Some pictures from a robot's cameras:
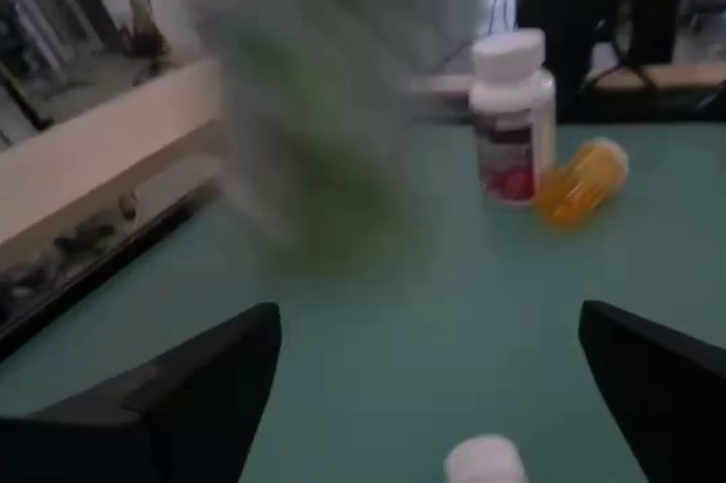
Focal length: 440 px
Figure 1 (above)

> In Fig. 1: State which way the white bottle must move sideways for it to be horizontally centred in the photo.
Left
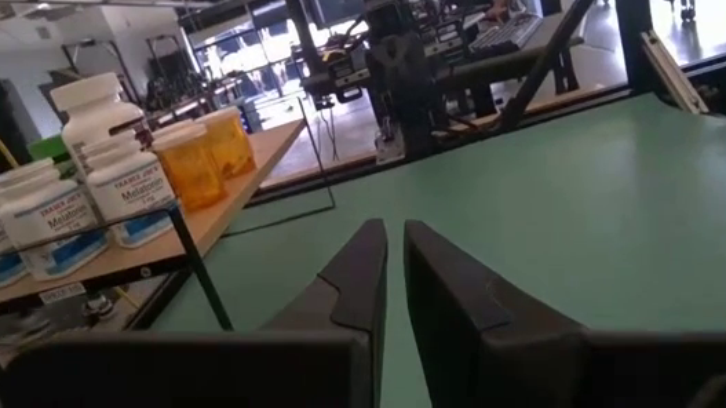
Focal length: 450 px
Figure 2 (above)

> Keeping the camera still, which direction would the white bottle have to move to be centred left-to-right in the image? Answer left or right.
Right
